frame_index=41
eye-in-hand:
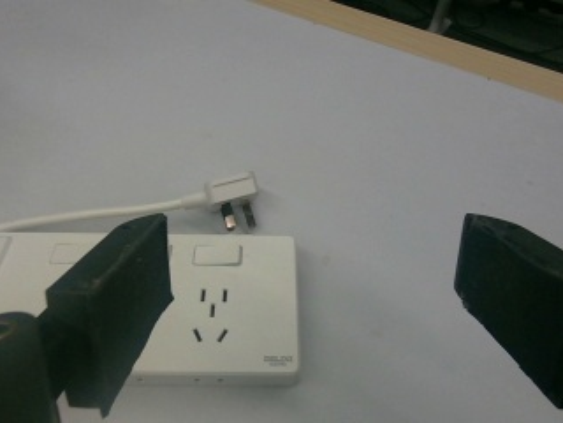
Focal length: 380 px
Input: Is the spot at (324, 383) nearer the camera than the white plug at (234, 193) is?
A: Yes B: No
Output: A
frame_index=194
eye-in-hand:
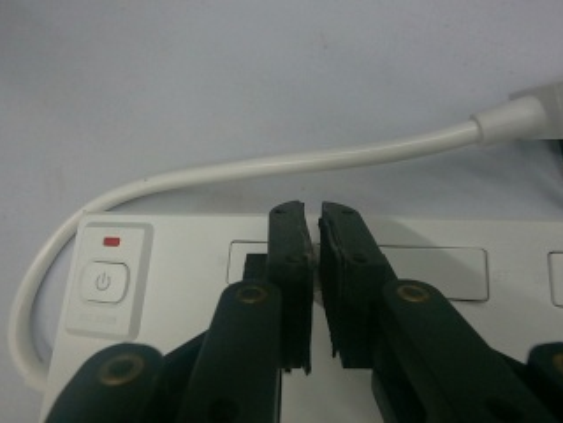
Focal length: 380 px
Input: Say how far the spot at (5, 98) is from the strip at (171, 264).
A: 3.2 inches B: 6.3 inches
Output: B
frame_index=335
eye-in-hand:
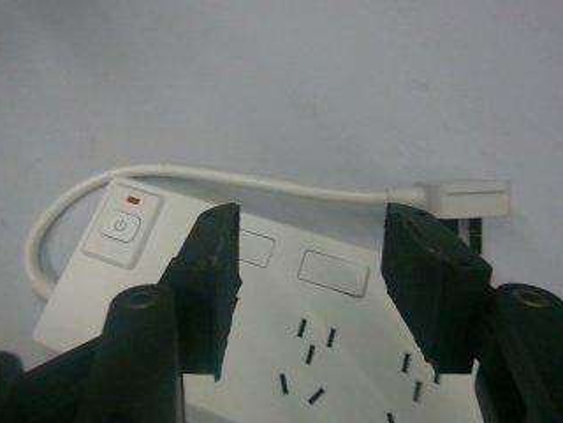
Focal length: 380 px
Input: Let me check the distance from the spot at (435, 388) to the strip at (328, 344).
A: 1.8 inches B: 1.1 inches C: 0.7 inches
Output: A
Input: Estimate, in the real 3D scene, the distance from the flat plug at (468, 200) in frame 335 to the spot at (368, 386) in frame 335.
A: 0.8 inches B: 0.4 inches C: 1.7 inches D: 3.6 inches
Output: D
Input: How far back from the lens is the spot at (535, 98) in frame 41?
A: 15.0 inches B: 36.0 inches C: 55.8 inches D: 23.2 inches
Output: A
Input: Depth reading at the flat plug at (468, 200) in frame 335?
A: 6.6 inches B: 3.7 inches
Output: A
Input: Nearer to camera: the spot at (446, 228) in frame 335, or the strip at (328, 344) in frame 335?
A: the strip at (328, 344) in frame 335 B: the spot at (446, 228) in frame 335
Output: B
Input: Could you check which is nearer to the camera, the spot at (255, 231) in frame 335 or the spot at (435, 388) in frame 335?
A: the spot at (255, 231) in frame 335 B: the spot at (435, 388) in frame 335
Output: B
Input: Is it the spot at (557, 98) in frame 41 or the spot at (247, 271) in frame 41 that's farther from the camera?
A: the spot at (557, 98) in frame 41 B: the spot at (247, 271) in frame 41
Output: A
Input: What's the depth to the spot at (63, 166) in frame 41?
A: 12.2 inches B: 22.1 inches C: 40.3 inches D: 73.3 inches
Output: A
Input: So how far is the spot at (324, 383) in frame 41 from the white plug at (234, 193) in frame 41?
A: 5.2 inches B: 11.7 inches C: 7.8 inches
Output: A
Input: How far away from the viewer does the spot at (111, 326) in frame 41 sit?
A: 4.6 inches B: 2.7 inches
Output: B
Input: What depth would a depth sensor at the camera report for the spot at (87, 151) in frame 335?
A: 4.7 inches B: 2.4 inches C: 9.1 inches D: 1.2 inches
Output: C
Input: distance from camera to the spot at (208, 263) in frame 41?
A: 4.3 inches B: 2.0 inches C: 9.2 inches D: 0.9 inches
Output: C
